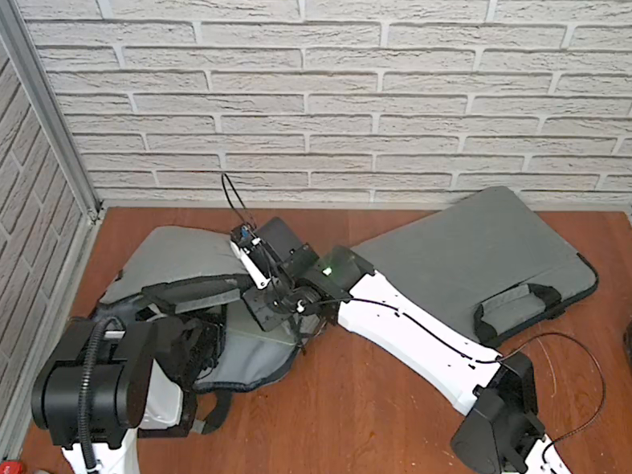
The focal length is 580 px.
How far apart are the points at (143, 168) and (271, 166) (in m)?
0.267
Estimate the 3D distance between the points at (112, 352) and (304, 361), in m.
0.423
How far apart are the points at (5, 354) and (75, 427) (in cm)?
51.4
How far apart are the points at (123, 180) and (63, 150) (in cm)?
13.6
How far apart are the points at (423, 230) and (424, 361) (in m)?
0.564
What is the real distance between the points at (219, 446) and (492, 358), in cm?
48.9
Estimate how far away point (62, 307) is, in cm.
112.7
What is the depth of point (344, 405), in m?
0.949
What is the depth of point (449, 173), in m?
1.218
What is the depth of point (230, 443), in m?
0.913
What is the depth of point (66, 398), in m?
0.544
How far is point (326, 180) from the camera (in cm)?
122.5
